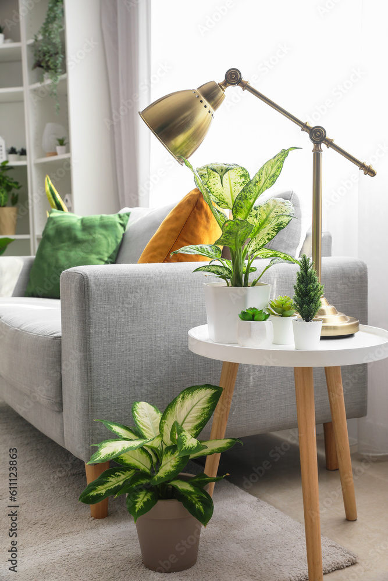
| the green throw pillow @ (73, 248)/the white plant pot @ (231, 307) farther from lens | The green throw pillow |
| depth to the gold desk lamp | 1.74 m |
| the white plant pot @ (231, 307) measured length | 0.15 m |
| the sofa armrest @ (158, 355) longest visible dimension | 0.68 m |
